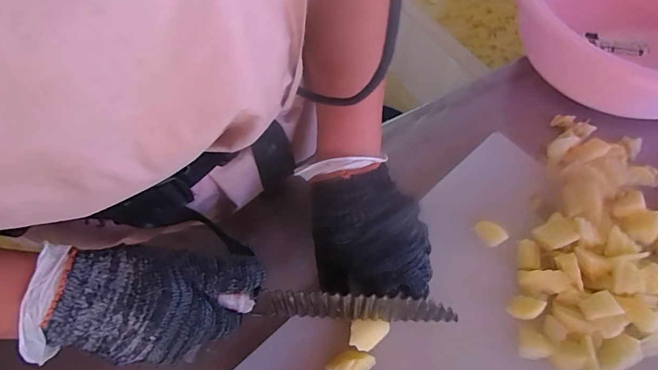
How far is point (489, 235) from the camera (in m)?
0.363
